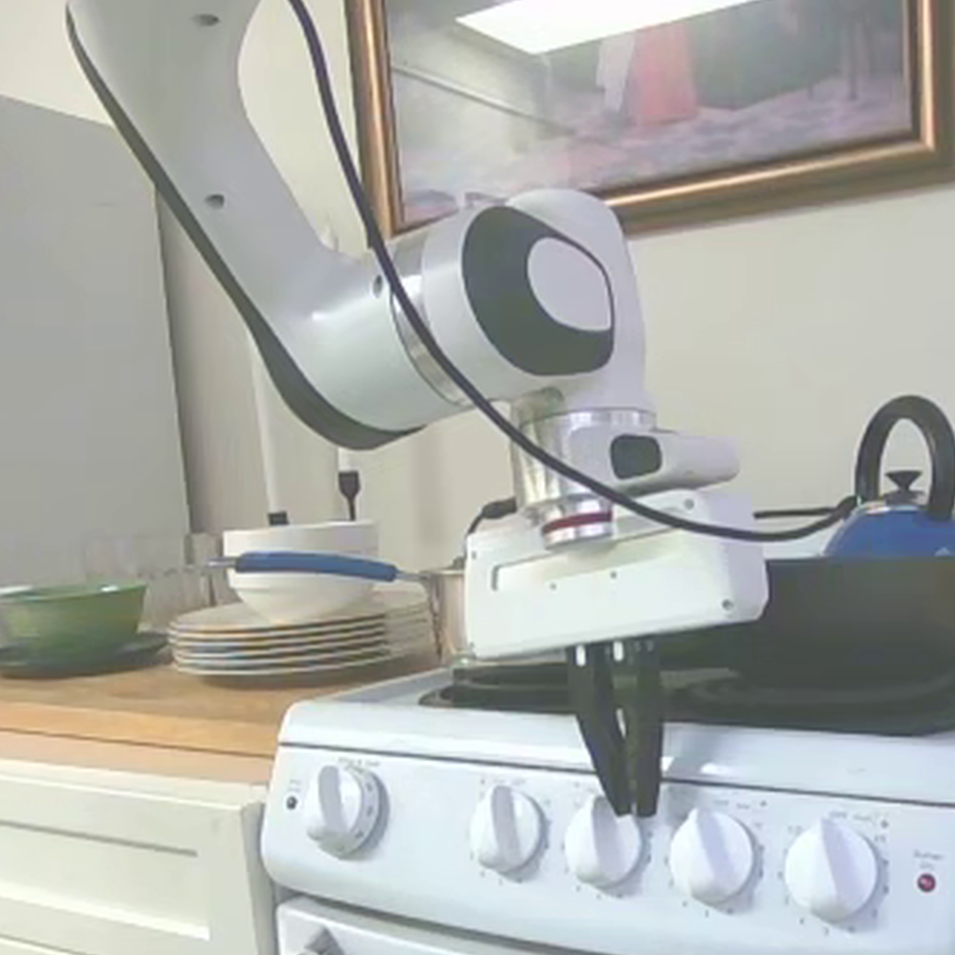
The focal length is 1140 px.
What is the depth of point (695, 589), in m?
0.595
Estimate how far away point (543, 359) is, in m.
0.559
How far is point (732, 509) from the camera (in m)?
0.596
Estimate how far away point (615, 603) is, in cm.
62.8
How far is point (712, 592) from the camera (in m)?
0.588
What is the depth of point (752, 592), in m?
0.590
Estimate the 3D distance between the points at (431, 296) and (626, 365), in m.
0.131
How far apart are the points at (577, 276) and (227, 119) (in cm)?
18.0
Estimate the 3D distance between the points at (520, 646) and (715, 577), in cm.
14.6
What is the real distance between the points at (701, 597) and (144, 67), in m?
0.348
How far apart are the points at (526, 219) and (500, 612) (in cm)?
23.2
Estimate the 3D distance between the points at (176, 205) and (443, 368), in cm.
14.7
